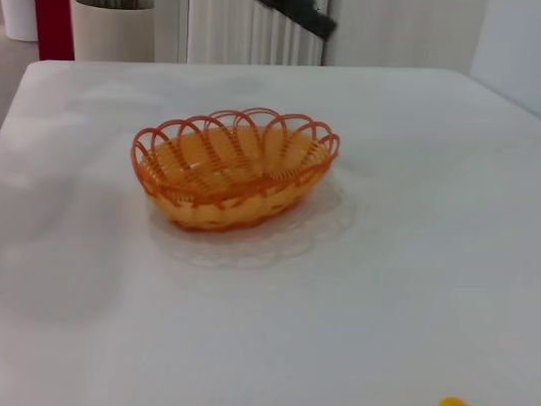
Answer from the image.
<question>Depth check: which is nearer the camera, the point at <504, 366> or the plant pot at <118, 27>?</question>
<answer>The point at <504, 366>.</answer>
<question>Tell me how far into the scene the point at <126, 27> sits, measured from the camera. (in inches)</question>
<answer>87.2 inches.</answer>
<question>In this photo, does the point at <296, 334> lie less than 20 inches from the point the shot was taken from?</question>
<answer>Yes.</answer>
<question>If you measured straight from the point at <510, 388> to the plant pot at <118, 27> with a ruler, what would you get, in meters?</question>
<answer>2.145 meters.</answer>
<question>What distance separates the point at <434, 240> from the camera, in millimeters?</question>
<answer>451 millimeters.</answer>
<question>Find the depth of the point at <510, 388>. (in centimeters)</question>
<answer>32.2 centimeters.</answer>
